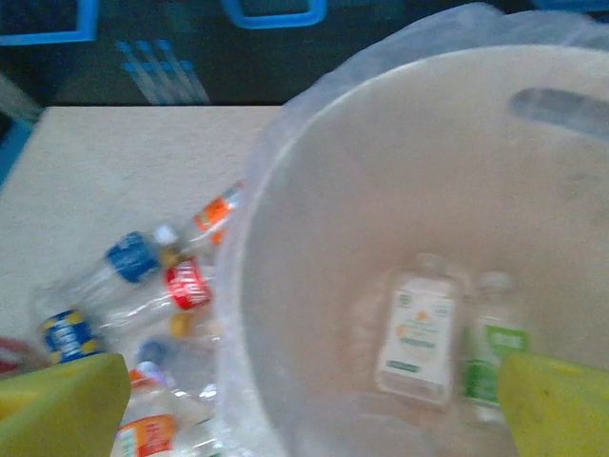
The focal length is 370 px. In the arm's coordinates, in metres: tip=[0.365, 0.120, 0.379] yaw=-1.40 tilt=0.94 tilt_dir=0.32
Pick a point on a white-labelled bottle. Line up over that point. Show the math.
White-labelled bottle: at (416, 329)
Where the gripper would land: (375, 406)
Error right in the picture ≈ 0.049 m
Error up in the picture ≈ 0.071 m
Picture right, in the arm's axes = (cos(yaw), sin(yaw)) = (cos(-1.40), sin(-1.40)) = (0.170, -0.985)
Picture up, in the arm's axes = (-sin(yaw), cos(yaw)) = (0.985, 0.170)
Move = error right * picture right + error up * picture up = 0.049 * (0.170, -0.985) + 0.071 * (0.985, 0.170) = (0.078, -0.036) m
New position = tip + move = (0.365, 0.120) + (0.078, -0.036) = (0.443, 0.084) m
Distance to move = sqrt(0.078^2 + (-0.036)^2) = 0.086 m
Lined up to begin with (within 0.02 m)? 0.086 >= 0.02, so no
